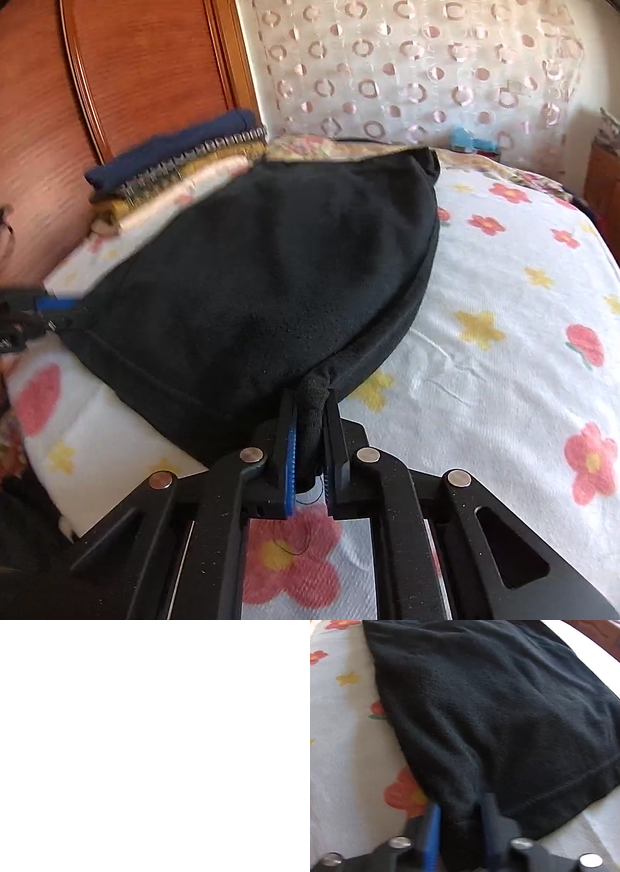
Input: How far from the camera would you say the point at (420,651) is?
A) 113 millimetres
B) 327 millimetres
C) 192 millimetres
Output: C)
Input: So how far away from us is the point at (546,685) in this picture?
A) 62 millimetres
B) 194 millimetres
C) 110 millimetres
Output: B)
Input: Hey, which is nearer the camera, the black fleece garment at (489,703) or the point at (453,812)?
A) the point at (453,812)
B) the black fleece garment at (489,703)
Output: A)
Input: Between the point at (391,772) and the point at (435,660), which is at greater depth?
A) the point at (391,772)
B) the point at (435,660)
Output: B)
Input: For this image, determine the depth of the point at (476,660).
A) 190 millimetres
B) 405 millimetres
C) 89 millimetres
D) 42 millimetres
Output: A)
